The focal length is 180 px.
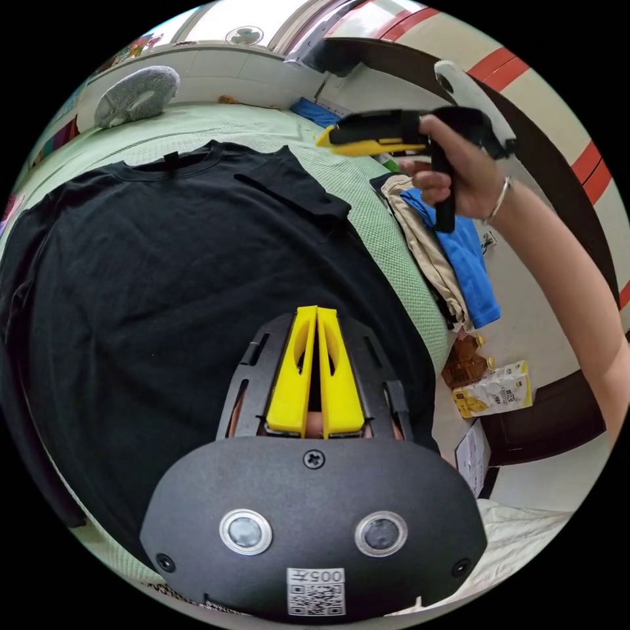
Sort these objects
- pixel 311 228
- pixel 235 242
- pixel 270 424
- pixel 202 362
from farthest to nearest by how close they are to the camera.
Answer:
pixel 311 228 > pixel 235 242 > pixel 202 362 > pixel 270 424

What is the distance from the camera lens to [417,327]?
0.915 feet

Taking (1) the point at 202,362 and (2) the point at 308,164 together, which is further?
(2) the point at 308,164

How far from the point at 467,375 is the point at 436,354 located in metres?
1.192

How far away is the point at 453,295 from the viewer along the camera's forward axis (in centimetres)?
30.0

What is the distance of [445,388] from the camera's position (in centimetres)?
114.4

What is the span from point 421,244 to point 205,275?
0.406m

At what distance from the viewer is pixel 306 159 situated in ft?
1.223

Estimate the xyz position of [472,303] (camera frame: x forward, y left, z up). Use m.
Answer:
(0.266, -0.286, 0.031)

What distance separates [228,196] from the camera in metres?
0.212

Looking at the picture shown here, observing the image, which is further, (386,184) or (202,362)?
(386,184)

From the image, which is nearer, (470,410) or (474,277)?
(474,277)

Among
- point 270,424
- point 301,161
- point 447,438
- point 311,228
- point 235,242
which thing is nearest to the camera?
point 270,424

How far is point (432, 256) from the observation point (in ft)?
1.072

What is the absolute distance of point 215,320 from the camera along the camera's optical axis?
155 mm

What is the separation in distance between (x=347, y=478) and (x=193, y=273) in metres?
0.203

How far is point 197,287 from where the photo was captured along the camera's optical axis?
0.157m

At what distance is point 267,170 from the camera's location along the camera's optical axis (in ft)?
0.894

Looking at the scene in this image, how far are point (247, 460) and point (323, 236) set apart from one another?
0.260 metres

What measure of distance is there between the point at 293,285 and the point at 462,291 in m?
0.308

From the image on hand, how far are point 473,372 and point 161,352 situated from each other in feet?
5.125

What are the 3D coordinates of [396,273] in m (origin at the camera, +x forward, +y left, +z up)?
(0.308, -0.143, 0.083)

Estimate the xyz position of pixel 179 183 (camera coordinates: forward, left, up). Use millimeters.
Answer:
(186, 213, 211)
